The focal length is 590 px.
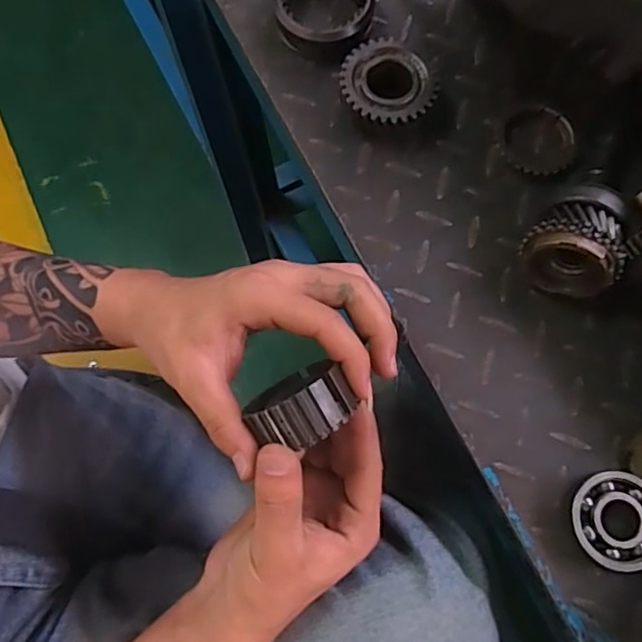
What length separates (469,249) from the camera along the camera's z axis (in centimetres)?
37.9

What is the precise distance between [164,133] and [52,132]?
260 millimetres

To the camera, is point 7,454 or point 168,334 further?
point 7,454

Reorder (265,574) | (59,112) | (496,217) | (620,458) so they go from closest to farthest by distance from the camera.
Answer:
(265,574) → (620,458) → (496,217) → (59,112)

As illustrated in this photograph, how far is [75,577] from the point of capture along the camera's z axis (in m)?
0.397

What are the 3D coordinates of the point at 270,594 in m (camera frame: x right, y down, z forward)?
(-0.025, 0.135, 0.288)

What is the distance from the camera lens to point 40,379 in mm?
460

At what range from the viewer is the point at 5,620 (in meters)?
0.374

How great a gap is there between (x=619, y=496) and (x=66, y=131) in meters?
1.231

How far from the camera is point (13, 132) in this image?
1228mm

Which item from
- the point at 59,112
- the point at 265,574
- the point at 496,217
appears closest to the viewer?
the point at 265,574

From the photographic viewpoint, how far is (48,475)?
411mm

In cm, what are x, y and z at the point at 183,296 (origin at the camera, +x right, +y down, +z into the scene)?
(-7.3, -1.3, 31.2)

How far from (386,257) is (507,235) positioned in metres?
0.081

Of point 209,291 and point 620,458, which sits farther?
point 620,458

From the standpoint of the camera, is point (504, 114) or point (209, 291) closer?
point (209, 291)

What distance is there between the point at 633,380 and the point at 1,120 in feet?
4.383

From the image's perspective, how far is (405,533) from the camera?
1.159 feet

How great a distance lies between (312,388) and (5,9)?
1462 millimetres

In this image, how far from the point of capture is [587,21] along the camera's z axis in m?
0.355

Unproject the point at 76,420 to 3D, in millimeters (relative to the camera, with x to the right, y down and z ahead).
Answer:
(-183, 75, 440)

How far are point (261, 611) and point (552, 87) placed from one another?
1.282 ft

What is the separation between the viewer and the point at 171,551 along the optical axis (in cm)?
41.4
